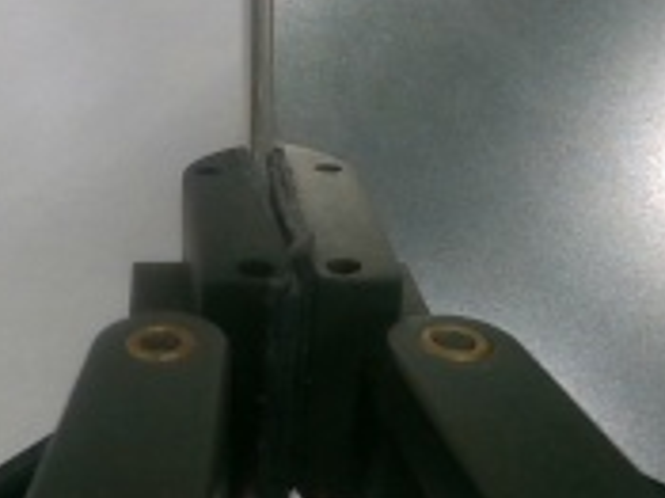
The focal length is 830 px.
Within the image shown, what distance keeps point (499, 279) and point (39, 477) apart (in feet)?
0.317

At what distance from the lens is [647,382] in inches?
5.48

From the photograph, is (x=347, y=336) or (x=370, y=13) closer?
(x=347, y=336)

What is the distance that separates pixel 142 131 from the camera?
0.643 ft

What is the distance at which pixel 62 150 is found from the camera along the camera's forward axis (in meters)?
0.188

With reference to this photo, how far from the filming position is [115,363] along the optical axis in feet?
0.245

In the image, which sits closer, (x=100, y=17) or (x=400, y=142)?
(x=400, y=142)

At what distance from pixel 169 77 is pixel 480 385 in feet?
0.494

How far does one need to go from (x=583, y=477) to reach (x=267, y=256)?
40mm

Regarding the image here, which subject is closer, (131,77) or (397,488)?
(397,488)

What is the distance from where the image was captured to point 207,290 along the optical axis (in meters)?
0.086

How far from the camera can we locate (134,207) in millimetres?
185

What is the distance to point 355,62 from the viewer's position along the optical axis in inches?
5.83

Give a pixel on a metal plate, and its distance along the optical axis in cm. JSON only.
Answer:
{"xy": [492, 104], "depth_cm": 15.1}

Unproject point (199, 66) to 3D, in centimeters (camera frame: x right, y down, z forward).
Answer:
(-3.4, -4.6, 21.0)

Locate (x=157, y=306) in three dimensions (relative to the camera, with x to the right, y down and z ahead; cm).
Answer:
(-2.0, 0.6, 9.1)

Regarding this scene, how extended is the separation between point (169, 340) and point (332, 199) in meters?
0.030

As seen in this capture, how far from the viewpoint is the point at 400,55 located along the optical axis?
5.93 inches
